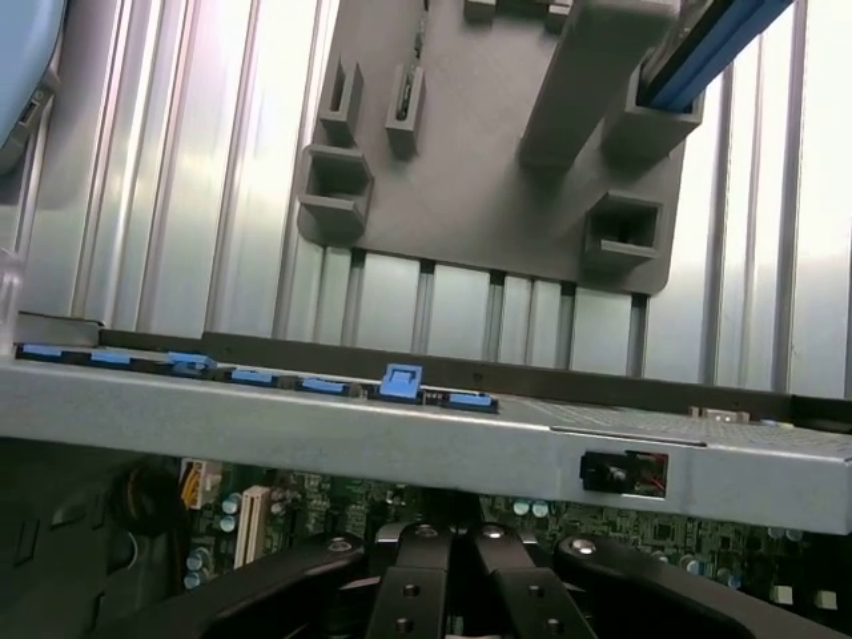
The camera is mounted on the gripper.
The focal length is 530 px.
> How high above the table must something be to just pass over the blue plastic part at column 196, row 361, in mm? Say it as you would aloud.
one hundred forty-four millimetres
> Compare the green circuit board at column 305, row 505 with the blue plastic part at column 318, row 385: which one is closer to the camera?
the blue plastic part
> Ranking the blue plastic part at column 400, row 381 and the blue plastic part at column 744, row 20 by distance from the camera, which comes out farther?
the blue plastic part at column 744, row 20
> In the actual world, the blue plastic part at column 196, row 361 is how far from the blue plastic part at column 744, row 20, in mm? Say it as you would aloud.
two hundred twenty-three millimetres
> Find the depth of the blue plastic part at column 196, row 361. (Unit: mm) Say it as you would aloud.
one hundred forty-seven millimetres
